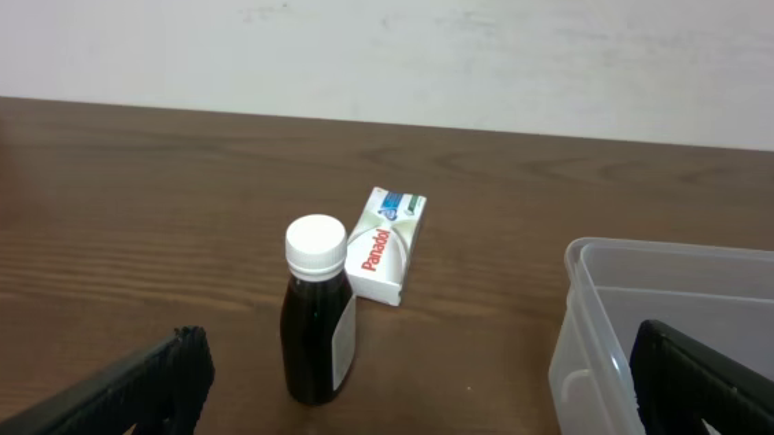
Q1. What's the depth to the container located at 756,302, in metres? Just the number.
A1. 0.266

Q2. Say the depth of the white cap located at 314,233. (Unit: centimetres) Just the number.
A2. 21.9

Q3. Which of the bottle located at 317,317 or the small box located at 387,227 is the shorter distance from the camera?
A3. bottle

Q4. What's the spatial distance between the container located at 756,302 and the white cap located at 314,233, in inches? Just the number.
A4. 10.4

